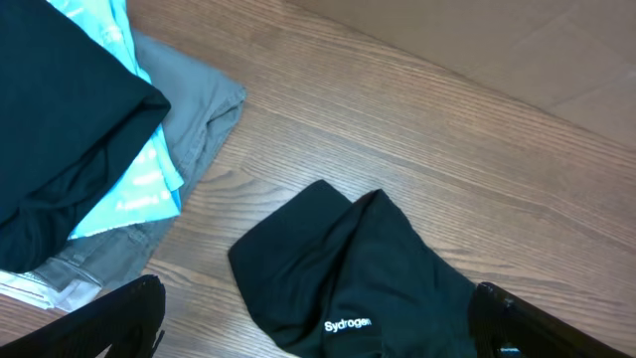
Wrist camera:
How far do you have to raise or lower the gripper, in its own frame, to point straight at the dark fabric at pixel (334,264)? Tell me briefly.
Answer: The gripper should go 18.9 cm down.
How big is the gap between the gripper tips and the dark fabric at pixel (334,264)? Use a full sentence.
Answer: The gap from the gripper tips to the dark fabric at pixel (334,264) is around 30.0 cm.
